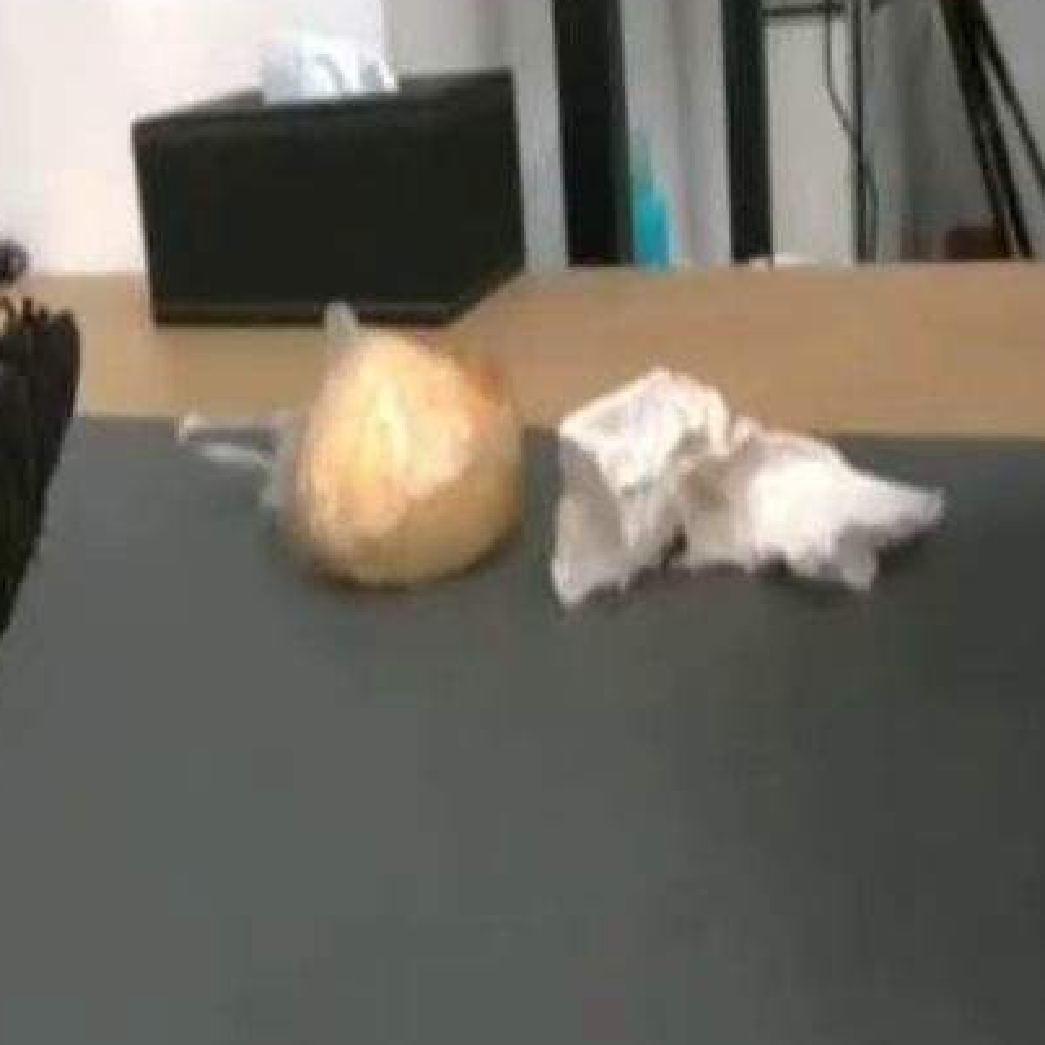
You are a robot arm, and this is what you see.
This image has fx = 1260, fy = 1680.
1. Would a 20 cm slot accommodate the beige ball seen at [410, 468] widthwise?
yes
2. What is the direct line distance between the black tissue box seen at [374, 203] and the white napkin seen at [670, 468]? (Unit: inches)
13.9
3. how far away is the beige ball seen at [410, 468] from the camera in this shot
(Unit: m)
0.412
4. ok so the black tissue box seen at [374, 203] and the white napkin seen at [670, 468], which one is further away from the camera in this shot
black tissue box
